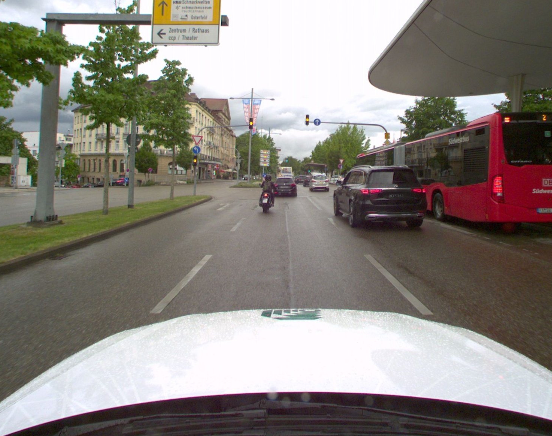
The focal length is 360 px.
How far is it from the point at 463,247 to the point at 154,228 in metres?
8.15

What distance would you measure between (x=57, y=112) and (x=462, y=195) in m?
11.9

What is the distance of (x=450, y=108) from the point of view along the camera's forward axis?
40.1m

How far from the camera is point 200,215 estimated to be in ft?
45.7

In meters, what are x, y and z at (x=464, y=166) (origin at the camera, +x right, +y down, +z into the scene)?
(5.35, -1.45, 10.00)

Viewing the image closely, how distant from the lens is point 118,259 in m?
6.87

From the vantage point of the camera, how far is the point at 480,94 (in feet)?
80.2

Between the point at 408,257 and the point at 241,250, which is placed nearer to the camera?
the point at 408,257

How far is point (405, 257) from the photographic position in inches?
263

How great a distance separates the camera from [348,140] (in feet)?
237

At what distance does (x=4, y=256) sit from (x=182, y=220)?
246 inches

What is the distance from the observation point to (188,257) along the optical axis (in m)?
7.00

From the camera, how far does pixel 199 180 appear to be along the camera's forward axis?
256ft

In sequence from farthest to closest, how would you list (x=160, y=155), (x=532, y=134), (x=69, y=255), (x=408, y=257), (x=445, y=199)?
(x=160, y=155) > (x=445, y=199) > (x=532, y=134) > (x=69, y=255) > (x=408, y=257)

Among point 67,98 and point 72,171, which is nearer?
point 67,98

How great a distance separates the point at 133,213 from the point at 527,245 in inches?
488

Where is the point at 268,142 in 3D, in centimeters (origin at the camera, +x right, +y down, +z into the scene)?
(-156, -1574, 7494)

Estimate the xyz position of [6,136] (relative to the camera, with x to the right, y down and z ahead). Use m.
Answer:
(-35.03, -10.62, 47.39)

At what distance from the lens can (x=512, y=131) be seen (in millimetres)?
8335

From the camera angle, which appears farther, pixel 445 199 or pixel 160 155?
pixel 160 155

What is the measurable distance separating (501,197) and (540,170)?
3.48ft

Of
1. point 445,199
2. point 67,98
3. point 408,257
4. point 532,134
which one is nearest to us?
point 408,257

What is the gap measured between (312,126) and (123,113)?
61.2 feet
